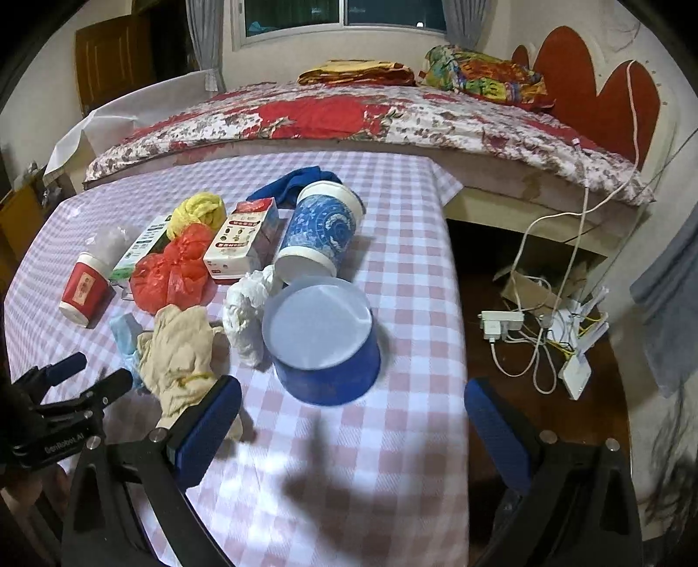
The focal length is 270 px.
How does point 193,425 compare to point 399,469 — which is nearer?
point 193,425

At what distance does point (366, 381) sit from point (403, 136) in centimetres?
48.6

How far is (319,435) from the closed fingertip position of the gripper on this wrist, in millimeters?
67

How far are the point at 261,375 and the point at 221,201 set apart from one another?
0.730ft

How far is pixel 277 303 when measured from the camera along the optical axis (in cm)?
17.4

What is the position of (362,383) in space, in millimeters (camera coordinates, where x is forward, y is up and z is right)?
(169, -55, 7)

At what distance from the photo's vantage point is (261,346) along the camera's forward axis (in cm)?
18.5

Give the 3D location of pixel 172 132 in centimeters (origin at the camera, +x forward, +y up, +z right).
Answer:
(50.9, 46.6, -50.0)

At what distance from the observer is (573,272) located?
2.177 ft

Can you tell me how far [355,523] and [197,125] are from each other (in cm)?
80.9

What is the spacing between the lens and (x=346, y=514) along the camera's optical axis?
0.126 m

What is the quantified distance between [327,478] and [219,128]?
70.0 cm

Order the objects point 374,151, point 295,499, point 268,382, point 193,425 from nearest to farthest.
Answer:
point 193,425, point 295,499, point 268,382, point 374,151

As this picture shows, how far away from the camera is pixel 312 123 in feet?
1.555

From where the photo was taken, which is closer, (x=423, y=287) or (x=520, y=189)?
(x=423, y=287)

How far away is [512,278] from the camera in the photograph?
27.57 inches

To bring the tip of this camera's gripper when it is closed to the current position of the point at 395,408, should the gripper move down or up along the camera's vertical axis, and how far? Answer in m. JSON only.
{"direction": "down", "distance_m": 0.038}

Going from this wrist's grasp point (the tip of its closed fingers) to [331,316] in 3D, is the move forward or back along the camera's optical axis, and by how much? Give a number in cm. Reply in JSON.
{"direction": "forward", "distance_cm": 3.5}

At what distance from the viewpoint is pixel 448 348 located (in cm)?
19.9

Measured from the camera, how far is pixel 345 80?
861 mm

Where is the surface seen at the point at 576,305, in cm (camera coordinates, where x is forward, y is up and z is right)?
(73.2, -2.3, 83.0)

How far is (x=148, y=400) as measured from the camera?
0.566 ft

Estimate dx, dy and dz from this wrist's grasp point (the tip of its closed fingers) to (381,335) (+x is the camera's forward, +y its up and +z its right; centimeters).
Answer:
(8.1, 0.8, 2.2)

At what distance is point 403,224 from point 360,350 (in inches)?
8.00

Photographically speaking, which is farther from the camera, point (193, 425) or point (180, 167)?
point (180, 167)

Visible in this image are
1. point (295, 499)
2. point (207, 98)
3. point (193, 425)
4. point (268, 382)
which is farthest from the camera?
point (207, 98)

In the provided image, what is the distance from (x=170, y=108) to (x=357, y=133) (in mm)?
1363
